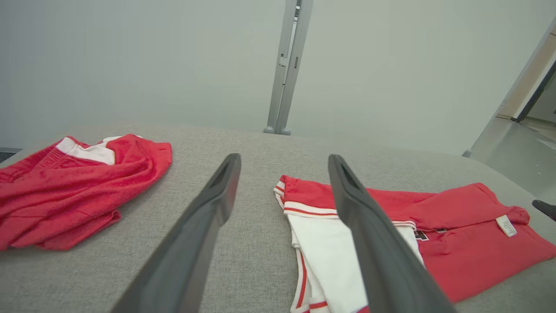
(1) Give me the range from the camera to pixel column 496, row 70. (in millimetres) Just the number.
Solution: 806
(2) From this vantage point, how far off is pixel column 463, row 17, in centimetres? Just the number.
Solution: 68.7
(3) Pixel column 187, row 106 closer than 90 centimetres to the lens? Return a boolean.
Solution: True
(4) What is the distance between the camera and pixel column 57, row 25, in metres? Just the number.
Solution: 0.560
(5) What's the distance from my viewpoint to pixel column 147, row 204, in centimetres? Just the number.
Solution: 25.5
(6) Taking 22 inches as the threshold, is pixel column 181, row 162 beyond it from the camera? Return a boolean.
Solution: False
